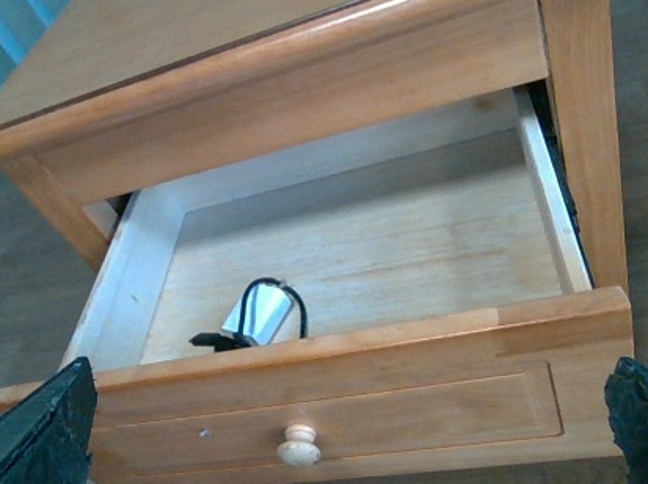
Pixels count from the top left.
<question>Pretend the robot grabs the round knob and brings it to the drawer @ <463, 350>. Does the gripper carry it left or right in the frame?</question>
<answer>right</answer>
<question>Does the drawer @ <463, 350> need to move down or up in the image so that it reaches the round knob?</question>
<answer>down</answer>
